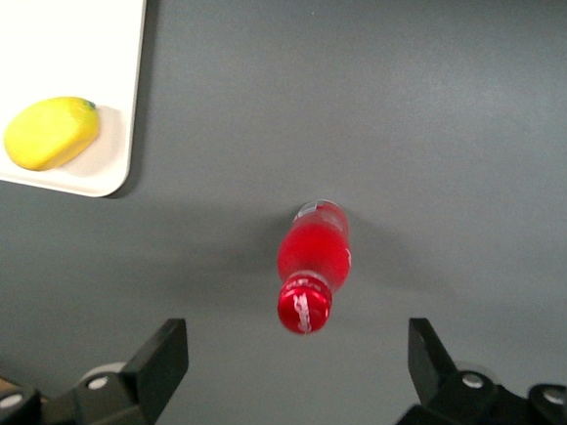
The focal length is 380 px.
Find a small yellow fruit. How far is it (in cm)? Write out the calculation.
Pixel: (51, 132)
Endpoints: (41, 101), (63, 165)
Apparent span = √((63 − 41)² + (165 − 101)²) = 68 px
Real span ≈ 5.7 cm
Distance from the camera = focal length × real span / apparent span = 380 × 5.7 / 68 = 31.9 cm
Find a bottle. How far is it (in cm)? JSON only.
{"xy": [314, 253], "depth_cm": 23.3}
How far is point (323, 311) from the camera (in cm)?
19.0
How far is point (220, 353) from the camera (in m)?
0.395
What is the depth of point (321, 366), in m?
0.395
